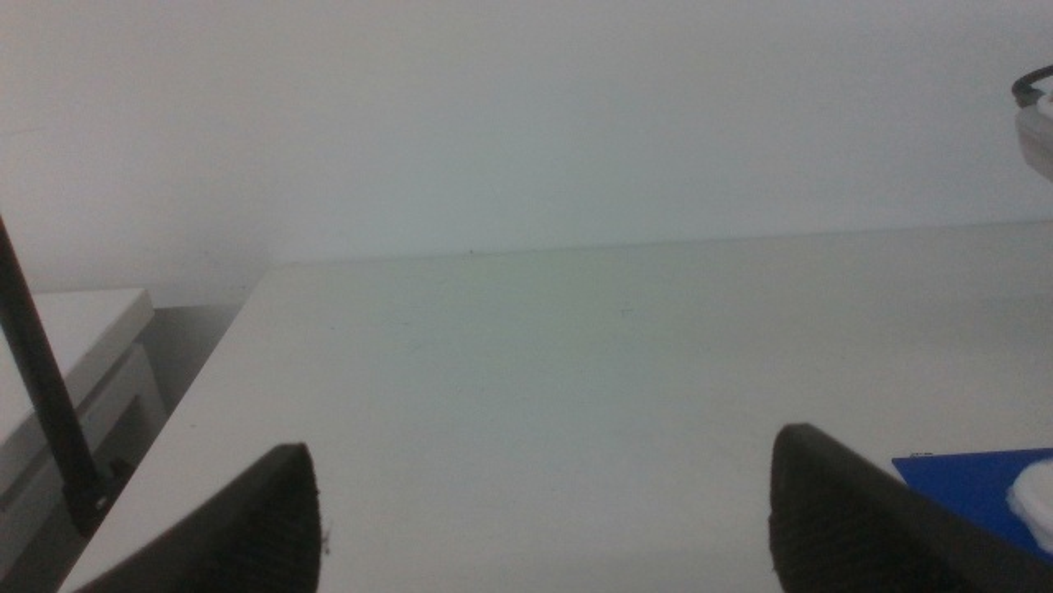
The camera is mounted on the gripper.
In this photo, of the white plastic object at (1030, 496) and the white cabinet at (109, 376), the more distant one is the white cabinet.
